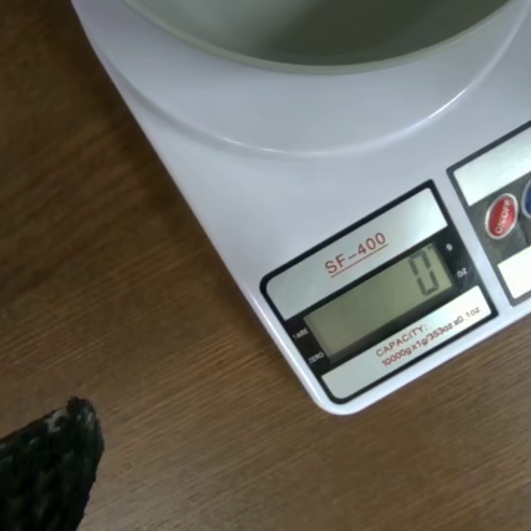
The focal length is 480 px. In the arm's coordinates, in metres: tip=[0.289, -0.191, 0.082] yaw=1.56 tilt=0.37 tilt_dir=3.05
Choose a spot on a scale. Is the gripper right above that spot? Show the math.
Scale: pixel (407, 142)
Where the gripper would land: (324, 345)
Gap right in the picture ~ 0.026 m
Gap up in the picture ~ 0.069 m
Picture right, in the arm's axes = (cos(yaw), sin(yaw)) = (cos(1.56), sin(1.56)) = (0.011, 1.000)
Picture up, in the arm's axes = (-sin(yaw), cos(yaw)) = (-1.000, 0.011)
Move = gap right * picture right + gap up * picture up = 0.026 * (0.011, 1.000) + 0.069 * (-1.000, 0.011) = (-0.069, 0.027) m
Target = tip + move = (0.289, -0.191) + (-0.069, 0.027) = (0.220, -0.164) m
Distance to move = sqrt((-0.069)**2 + 0.027**2) = 0.074 m
Lined up (within 0.02 m)? 0.074 >= 0.02, so no
